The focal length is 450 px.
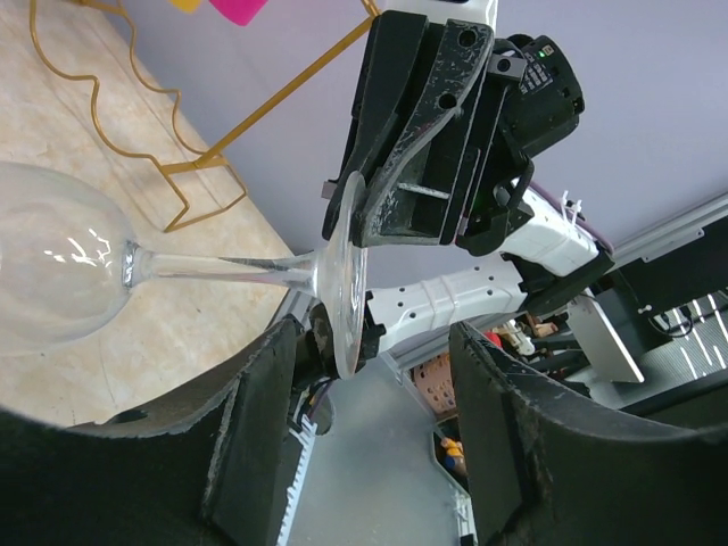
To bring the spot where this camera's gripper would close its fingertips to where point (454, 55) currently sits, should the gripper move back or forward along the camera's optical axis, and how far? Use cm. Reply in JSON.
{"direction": "forward", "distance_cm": 4.1}

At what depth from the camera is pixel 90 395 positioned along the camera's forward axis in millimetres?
354

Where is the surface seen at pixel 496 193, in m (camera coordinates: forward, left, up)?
(0.326, -0.093, 0.059)

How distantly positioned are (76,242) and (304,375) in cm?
42.3

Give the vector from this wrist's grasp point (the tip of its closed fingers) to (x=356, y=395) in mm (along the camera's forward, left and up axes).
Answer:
(569, 22, -177)

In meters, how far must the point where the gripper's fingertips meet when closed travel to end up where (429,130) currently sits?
0.083

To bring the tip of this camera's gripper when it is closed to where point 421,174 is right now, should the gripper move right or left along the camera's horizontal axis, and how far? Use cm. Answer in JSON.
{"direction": "right", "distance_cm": 2.3}

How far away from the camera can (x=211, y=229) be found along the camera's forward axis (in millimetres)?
607

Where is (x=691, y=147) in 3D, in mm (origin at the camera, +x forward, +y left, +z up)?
(689, -504, 198)

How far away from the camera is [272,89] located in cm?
72.8

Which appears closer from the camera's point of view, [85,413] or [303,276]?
[303,276]

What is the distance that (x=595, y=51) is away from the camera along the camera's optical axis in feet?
2.115

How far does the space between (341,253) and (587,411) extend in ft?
0.298

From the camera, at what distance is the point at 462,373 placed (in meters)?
0.118

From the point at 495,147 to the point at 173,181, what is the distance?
0.455 meters

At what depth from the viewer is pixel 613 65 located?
0.651m

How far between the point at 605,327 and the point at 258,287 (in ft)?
2.449

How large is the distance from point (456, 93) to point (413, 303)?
345 mm

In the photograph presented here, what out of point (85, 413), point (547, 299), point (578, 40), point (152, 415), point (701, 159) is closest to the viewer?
point (152, 415)

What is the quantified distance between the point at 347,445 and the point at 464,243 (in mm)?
396

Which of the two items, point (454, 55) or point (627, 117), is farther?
point (627, 117)

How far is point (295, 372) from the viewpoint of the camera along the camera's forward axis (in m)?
0.539

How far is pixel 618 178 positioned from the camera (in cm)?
72.1

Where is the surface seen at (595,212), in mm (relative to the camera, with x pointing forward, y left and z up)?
(747, -382, 104)

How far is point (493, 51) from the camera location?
22.4 cm

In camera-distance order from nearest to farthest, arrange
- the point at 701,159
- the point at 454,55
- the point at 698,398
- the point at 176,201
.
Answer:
the point at 454,55 < the point at 176,201 < the point at 701,159 < the point at 698,398

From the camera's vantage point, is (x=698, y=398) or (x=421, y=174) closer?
(x=421, y=174)
